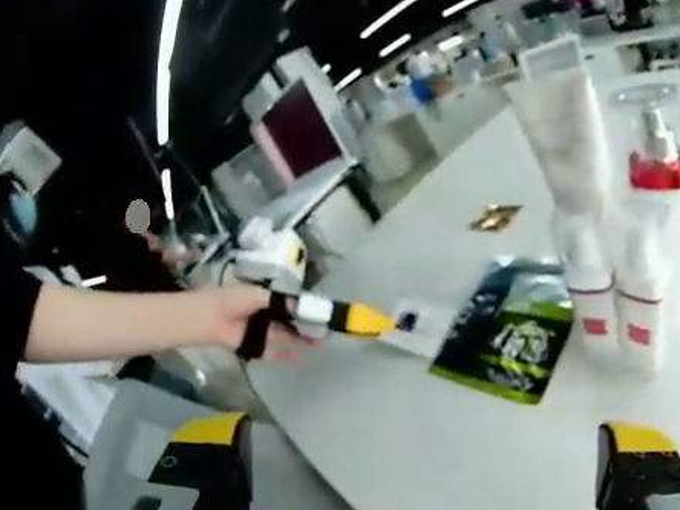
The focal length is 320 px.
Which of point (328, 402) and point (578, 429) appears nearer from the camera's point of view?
point (578, 429)

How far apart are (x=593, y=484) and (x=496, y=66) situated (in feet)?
9.697

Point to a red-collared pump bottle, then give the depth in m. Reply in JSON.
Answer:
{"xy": [656, 244], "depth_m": 0.091}

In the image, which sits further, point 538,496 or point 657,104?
point 538,496

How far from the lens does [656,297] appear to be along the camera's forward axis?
9.5cm

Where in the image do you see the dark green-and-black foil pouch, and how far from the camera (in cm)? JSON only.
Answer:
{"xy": [510, 333], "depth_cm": 23.7}

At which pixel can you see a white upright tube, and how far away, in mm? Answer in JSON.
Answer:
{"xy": [567, 152], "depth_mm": 135}

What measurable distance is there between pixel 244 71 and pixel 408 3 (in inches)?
166.28

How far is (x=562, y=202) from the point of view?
6.13 inches

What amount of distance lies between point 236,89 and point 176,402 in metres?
0.710

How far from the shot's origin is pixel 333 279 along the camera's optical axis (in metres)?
0.605

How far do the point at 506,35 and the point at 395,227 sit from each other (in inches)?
161.78

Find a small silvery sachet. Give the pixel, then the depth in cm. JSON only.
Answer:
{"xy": [423, 325], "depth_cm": 33.0}

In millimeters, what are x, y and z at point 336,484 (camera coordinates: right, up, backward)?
(-15, -196, -231)

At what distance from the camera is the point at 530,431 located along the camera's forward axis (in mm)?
162

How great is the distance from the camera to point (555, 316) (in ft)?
0.711

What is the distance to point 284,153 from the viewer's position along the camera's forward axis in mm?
875

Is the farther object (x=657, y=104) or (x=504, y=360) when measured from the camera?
(x=504, y=360)

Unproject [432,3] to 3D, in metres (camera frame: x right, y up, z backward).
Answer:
(0.996, 3.463, -3.321)

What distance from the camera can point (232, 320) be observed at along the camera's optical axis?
1.083 feet

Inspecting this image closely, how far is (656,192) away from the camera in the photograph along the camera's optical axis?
3.90 inches
